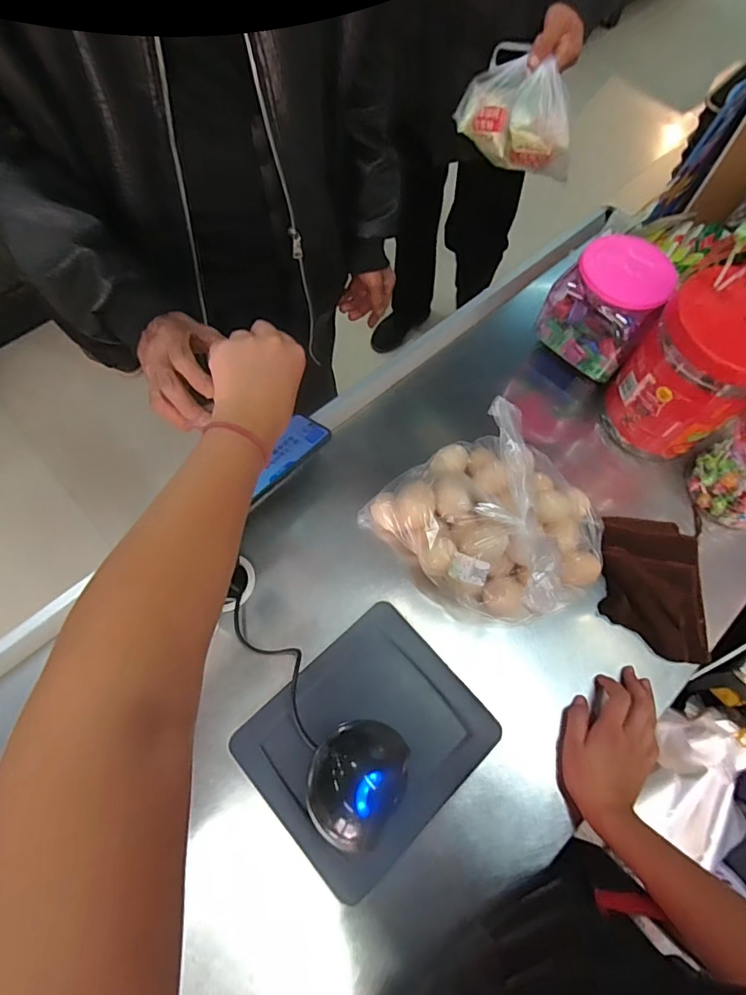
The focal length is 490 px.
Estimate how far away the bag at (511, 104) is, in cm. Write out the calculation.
Edge pixels: (511, 43), (511, 171)
True span: about 21.2 cm
Apparent span = 171 - 43 = 128 px
Depth = focal length * true span / apparent span = 490 * 21.2 / 128 = 81.2 cm
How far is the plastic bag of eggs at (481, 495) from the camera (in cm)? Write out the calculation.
Edge pixels: (436, 451), (563, 608)
True span: about 23.6 cm
Apparent span = sqrt((563 - 436)^2 + (608 - 451)^2) = 202 px
Depth = focal length * true span / apparent span = 490 * 23.6 / 202 = 57.2 cm
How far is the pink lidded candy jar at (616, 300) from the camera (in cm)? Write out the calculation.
Edge pixels: (649, 241), (561, 360)
True span: about 19.5 cm
Apparent span = sqrt((649 - 561)^2 + (360 - 241)^2) = 148 px
Depth = focal length * true span / apparent span = 490 * 19.5 / 148 = 64.6 cm
